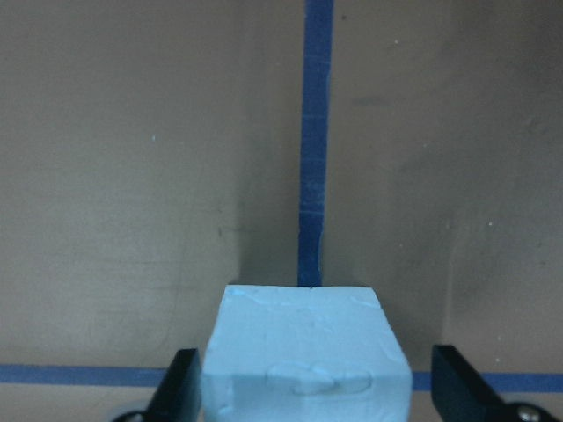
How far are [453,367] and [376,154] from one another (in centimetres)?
7.9

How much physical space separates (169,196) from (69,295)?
0.204 feet

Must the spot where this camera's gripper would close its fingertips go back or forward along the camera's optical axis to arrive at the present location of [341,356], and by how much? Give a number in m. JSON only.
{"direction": "back", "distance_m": 0.039}

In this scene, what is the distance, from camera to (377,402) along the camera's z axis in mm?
115

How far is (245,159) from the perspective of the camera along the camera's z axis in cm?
15.8

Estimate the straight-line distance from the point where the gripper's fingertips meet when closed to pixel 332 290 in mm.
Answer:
27

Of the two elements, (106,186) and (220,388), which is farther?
(106,186)

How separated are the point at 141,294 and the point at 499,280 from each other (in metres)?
0.15

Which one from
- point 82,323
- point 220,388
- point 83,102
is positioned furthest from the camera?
point 82,323

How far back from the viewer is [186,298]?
172mm

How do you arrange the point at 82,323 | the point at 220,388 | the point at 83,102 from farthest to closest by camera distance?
1. the point at 82,323
2. the point at 83,102
3. the point at 220,388

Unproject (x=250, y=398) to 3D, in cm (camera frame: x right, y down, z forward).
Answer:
(-0.9, 5.3, 11.5)

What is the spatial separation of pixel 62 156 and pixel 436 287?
6.25 inches

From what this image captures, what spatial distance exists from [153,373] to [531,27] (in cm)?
20.4

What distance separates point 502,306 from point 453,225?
4.3cm

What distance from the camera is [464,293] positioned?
0.17 m

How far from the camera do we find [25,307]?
17.3 centimetres

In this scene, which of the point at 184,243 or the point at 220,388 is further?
the point at 184,243

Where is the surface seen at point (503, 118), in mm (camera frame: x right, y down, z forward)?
(82, -35, 153)

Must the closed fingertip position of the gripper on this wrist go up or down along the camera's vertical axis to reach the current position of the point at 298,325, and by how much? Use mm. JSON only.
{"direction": "up", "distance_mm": 19}

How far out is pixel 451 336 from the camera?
17.5cm

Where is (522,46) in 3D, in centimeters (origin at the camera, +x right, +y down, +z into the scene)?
(8.6, -6.0, 14.7)

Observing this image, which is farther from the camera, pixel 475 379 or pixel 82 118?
pixel 82 118

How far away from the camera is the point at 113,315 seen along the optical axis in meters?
0.17

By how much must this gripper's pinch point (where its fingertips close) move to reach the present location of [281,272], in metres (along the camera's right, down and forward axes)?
(-0.012, -0.032, 0.009)

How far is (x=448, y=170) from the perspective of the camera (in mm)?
158

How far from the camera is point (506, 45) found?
147mm
